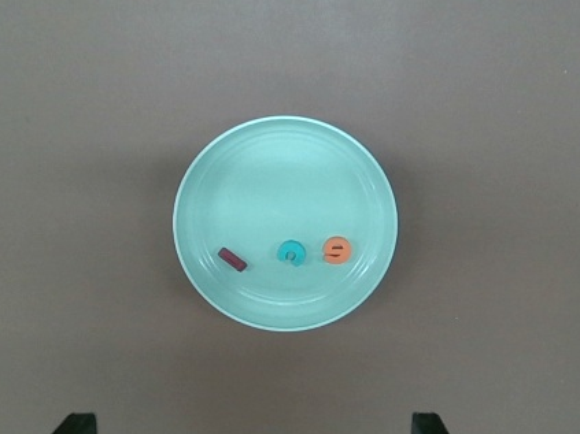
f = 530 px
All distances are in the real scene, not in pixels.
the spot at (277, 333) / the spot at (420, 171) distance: 20.6cm
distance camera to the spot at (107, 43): 45.3cm
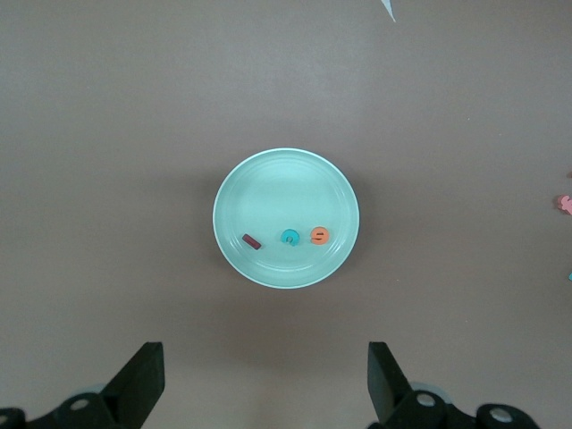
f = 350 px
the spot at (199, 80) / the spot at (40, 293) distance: 40.3cm
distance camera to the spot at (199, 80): 44.4cm
